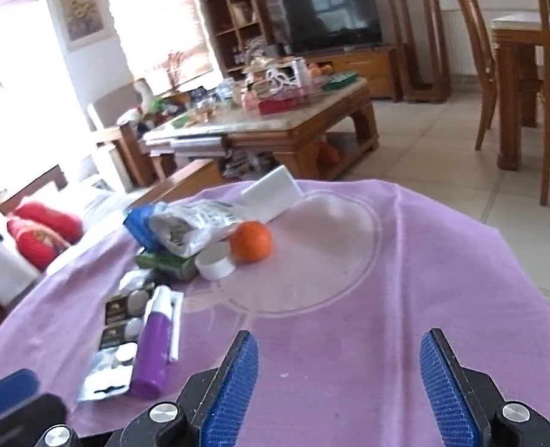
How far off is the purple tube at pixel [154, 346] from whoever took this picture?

around 248 millimeters

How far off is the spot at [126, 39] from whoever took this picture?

around 3286 millimeters

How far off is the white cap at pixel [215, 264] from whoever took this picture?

around 316 millimeters

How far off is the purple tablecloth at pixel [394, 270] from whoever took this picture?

around 255 millimeters

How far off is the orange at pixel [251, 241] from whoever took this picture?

around 316 millimeters

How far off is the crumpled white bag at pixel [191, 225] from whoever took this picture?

around 326 millimeters

